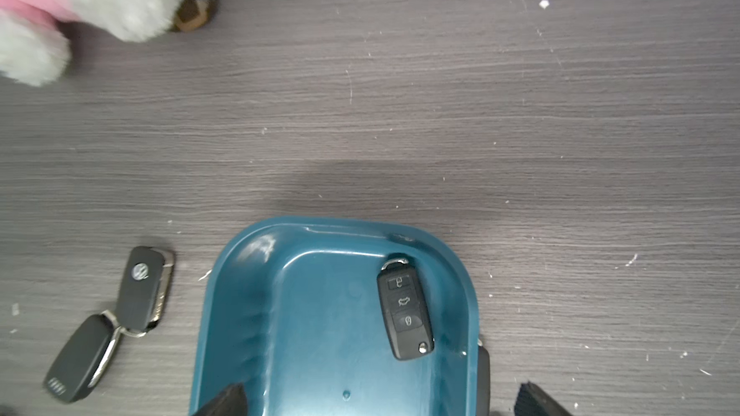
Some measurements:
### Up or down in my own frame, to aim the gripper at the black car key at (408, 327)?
Down.

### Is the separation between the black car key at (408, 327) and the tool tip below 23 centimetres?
Yes.

